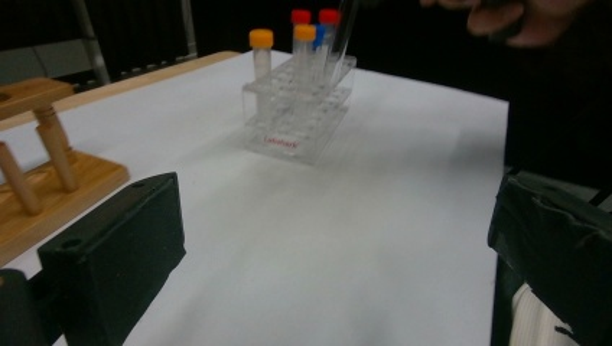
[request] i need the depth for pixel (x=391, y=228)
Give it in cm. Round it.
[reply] Pixel (x=391, y=228) sits about 26 centimetres away.
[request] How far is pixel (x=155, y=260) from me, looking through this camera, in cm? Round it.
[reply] 7 centimetres from the camera.
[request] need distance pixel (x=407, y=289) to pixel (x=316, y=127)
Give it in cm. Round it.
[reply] Straight line: 16 centimetres.
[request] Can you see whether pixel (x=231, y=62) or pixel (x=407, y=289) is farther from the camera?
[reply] That would be pixel (x=231, y=62).
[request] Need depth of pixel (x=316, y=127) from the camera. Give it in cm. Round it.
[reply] 30 centimetres.
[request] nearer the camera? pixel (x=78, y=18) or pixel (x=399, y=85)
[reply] Going with pixel (x=399, y=85).
